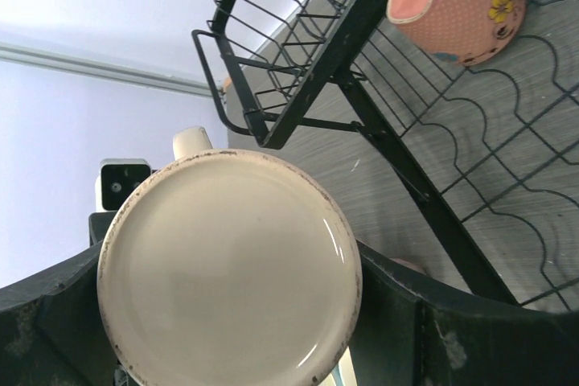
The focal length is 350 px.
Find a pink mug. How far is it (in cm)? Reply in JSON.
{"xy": [462, 30], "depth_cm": 30.7}
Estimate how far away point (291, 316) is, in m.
0.099
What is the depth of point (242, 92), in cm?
33.4
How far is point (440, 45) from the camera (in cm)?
32.3
